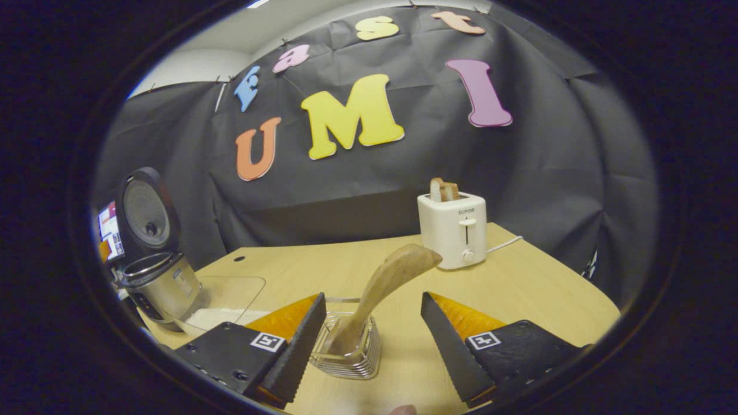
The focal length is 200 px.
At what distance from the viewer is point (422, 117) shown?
533mm

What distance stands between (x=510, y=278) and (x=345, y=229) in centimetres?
56.5

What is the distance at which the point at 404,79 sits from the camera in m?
0.52

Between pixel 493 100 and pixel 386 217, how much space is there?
59.1cm

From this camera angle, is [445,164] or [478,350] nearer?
[478,350]

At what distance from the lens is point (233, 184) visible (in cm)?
85.0

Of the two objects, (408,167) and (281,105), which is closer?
(408,167)

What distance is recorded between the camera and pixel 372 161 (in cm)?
61.8

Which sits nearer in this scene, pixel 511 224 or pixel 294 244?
pixel 511 224

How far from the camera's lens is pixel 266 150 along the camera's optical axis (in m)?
0.76

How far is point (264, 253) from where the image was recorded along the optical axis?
27.33 inches

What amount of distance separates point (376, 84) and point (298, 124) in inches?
13.70

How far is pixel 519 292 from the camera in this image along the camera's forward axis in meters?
0.24

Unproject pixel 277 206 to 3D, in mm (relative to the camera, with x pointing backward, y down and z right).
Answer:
(-768, -11, -386)

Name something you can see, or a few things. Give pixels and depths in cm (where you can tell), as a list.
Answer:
- table (526, 290): 23.3 cm
- chopstick holder (347, 350)

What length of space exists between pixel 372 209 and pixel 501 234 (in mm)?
437

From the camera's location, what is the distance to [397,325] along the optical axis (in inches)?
9.59

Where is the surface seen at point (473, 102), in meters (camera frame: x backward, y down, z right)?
(-0.464, -0.385, 0.321)
